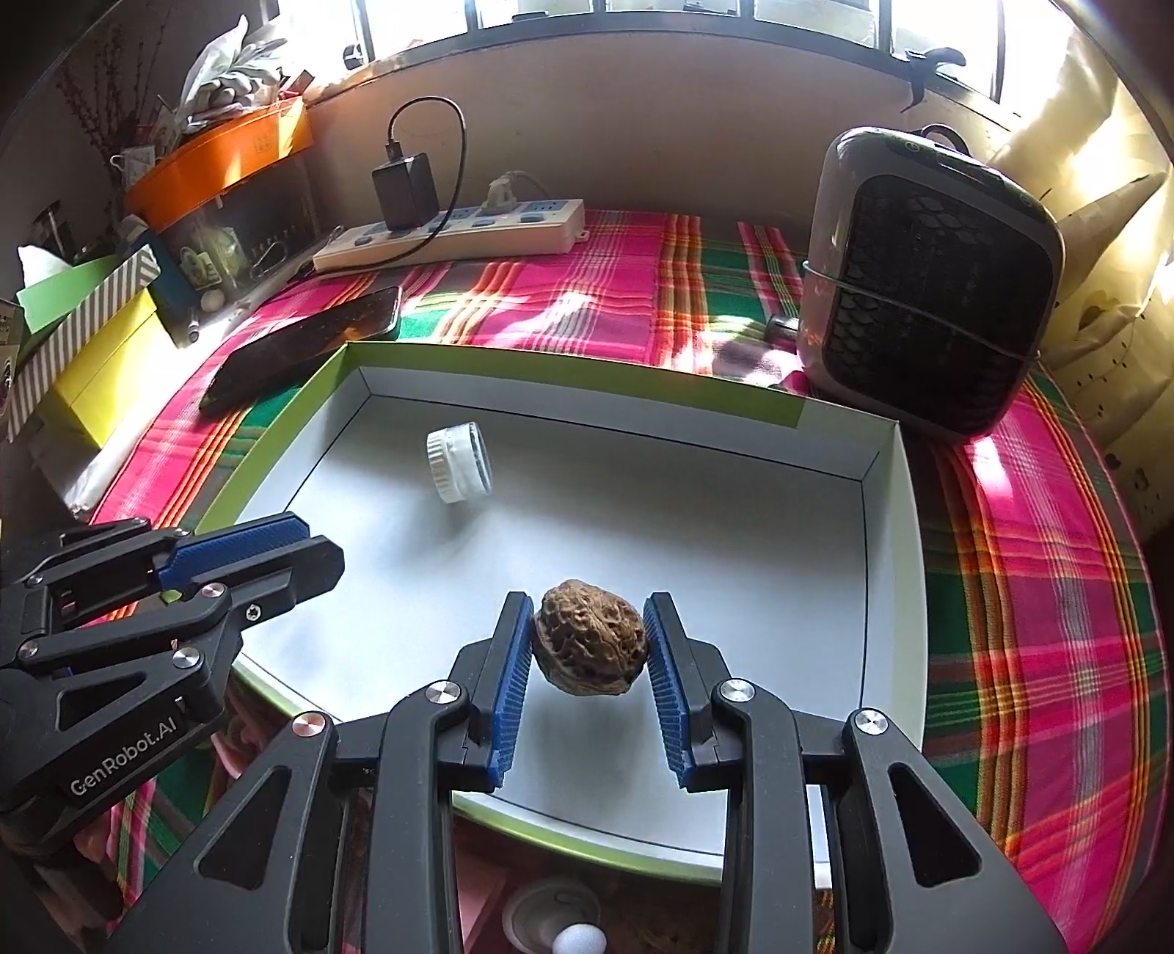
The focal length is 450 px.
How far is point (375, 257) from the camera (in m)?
0.330
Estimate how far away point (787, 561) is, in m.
0.144
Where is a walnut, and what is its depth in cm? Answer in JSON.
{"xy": [588, 634], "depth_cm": 9.9}
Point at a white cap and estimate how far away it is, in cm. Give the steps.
Location: (458, 459)
Opposite edges: (449, 427), (468, 498)
Size in pixels = √((468 − 449)² + (498 − 427)²) = 73 px
Physical size ≈ 2.6 cm
Distance = focal length × physical size / size in pixels = 450 × 2.6 / 73 = 16.0 cm
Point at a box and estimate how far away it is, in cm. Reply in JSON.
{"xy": [760, 505], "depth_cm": 15.7}
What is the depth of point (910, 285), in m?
0.127
